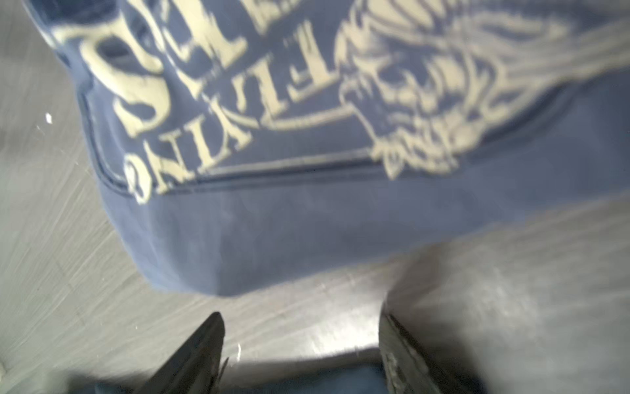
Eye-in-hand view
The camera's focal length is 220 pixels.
Weighing the surface at 283,333 against the surface at 194,287 for camera distance, the nearer is the surface at 194,287.
As for the surface at 463,306 and the surface at 312,300, the farther away is the surface at 312,300.
The surface at 463,273 sits 8 cm from the camera.
From the viewpoint of this photo, the surface at 490,316 is 8 cm away.
The direct distance between the surface at 463,273 and the surface at 112,89 works out to 15 cm.
